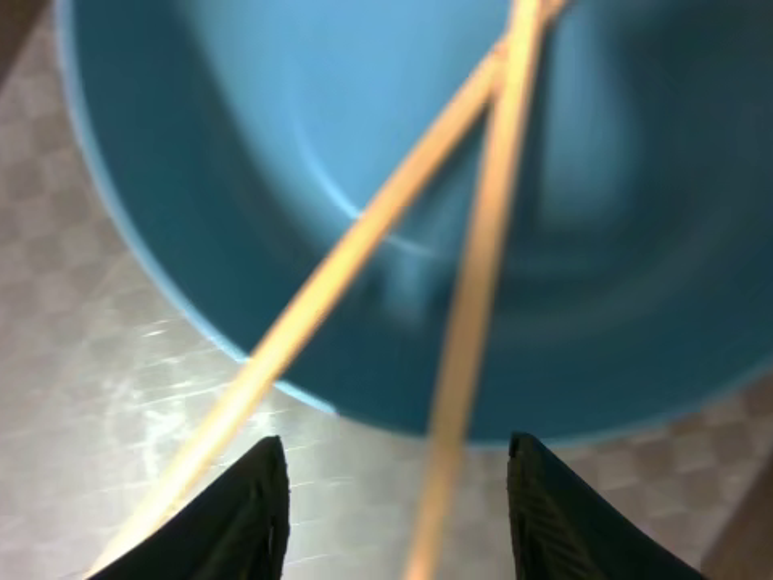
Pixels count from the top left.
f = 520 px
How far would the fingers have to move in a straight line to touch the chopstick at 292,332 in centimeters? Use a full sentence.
The straight-line distance between the gripper tips and the chopstick at 292,332 is 4.2 cm.
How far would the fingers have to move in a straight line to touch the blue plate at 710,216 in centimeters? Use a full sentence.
The straight-line distance between the gripper tips and the blue plate is 11.8 cm.
